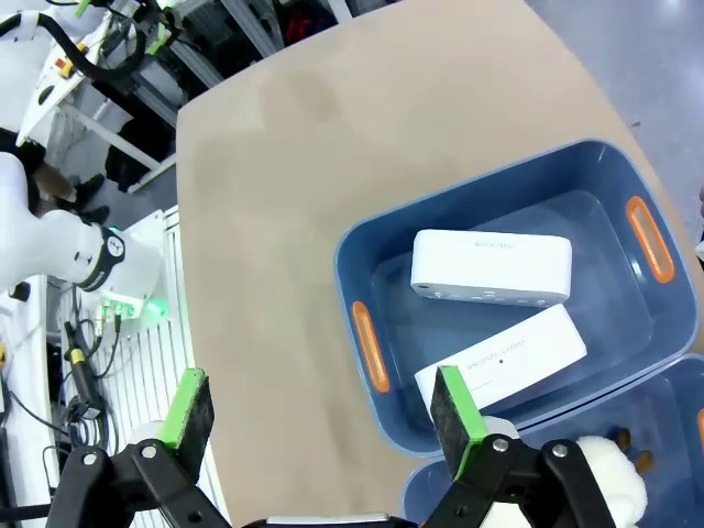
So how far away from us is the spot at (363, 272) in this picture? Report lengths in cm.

39.2 centimetres

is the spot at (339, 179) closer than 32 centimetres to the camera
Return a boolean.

False

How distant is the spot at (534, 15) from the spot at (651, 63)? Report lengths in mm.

1269 millimetres

